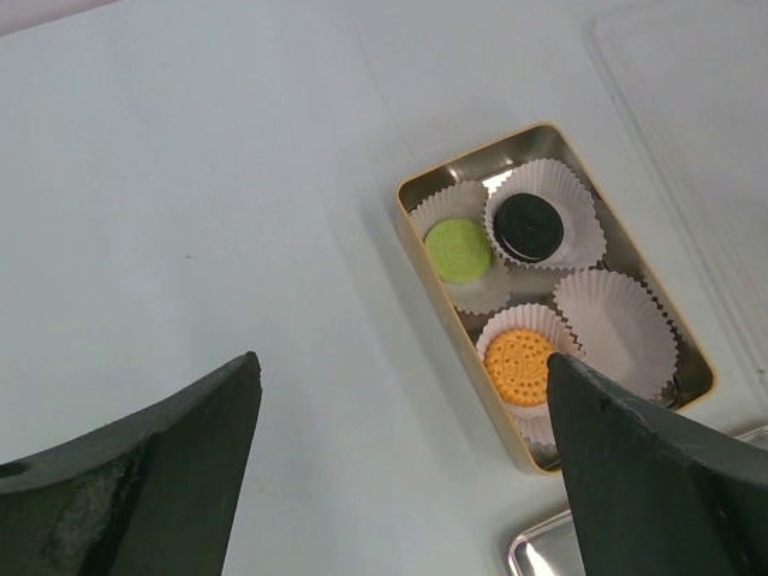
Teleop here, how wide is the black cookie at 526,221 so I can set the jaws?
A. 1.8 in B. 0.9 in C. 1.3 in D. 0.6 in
A
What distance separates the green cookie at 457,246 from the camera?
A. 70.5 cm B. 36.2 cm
B
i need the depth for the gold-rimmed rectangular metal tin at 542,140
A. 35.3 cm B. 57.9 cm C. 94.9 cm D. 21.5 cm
A
